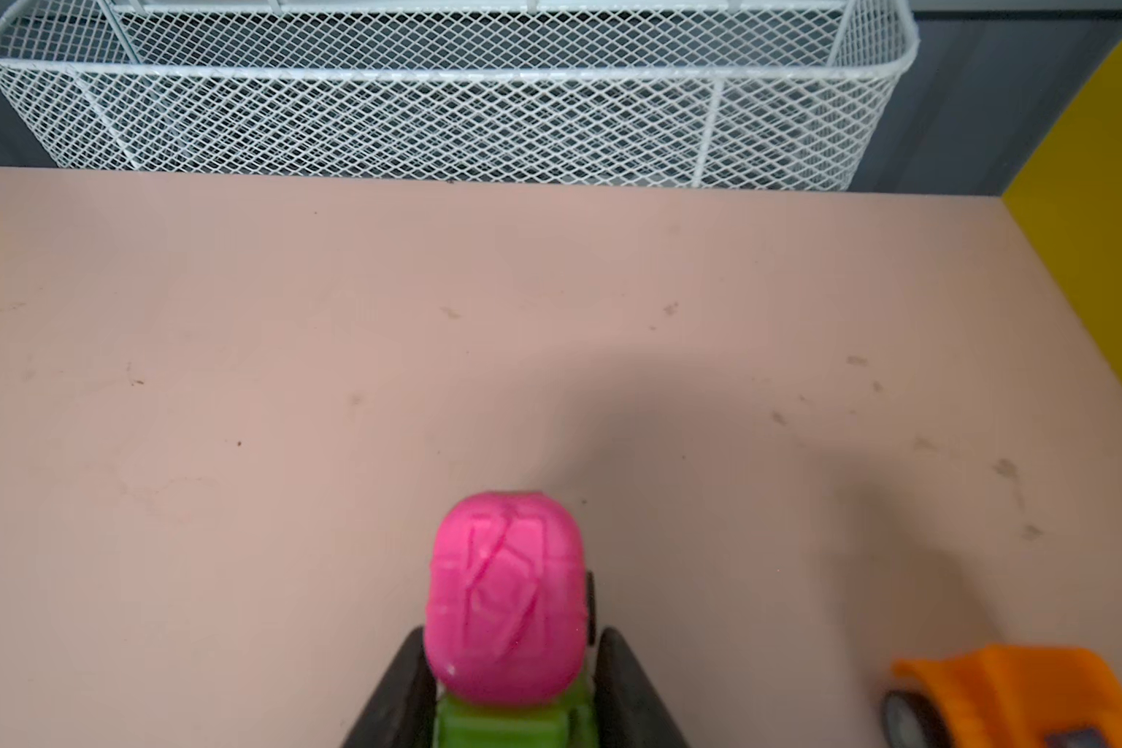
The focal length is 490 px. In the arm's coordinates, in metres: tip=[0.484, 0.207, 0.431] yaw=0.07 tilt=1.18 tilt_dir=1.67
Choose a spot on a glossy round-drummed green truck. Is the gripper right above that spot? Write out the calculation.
Glossy round-drummed green truck: at (502, 577)
Spot straight below the gripper: (511, 654)
Gap right in the image ≈ 0.001 m
Gap up in the image ≈ 0.002 m
Image right, in the arm's axes = (cos(yaw), sin(yaw)) = (cos(0.07), sin(0.07)) = (0.998, 0.070)
Image up, in the arm's axes = (-sin(yaw), cos(yaw)) = (-0.070, 0.998)
Move = gap right * image right + gap up * image up = 0.001 * (0.998, 0.070) + 0.002 * (-0.070, 0.998) = (0.001, 0.002) m
Goal = tip + move = (0.484, 0.207) + (0.001, 0.002) = (0.485, 0.209) m
Distance to move = sqrt(0.001^2 + 0.002^2) = 0.002 m
Lined up (within 0.02 m)? 0.002 < 0.02, so yes
